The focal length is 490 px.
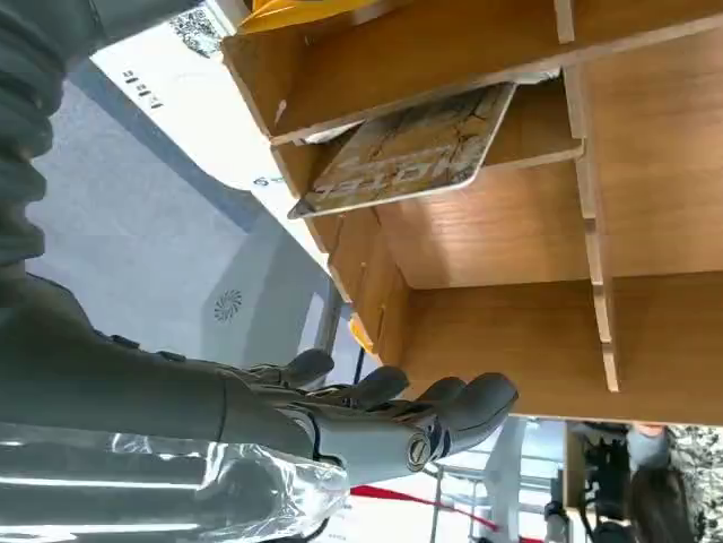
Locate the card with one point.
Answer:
(403, 160)

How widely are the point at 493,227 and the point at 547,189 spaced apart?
0.03 meters

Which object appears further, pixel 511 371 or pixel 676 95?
pixel 511 371

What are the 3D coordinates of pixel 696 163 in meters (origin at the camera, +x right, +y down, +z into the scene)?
(0.116, -0.038, 0.167)

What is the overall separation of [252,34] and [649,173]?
0.15m

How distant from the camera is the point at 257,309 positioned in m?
1.20

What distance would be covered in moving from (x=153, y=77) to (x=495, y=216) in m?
0.17

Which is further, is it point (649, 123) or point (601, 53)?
point (649, 123)

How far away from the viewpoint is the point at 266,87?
0.17m

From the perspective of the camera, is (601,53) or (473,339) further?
(473,339)

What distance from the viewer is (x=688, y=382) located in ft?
0.58

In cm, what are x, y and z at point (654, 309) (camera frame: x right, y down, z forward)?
(11.9, 1.5, 19.5)

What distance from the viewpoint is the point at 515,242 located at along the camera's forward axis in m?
0.22

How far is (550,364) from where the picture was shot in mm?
204

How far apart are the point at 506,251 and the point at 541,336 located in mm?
41

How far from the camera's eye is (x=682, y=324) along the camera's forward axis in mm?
187

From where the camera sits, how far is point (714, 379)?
173 mm

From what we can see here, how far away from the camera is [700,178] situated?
0.17 metres
